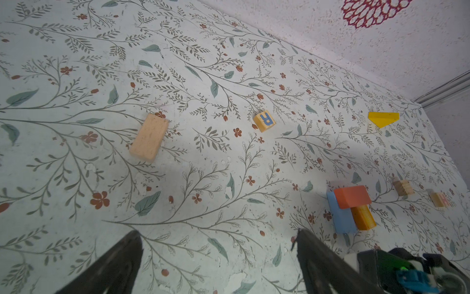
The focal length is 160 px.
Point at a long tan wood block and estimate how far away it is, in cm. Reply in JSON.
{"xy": [146, 145], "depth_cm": 21.2}
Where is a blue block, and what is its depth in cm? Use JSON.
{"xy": [345, 225], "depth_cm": 26.0}
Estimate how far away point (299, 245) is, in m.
0.093
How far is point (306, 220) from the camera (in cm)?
25.9
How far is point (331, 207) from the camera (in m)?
0.280
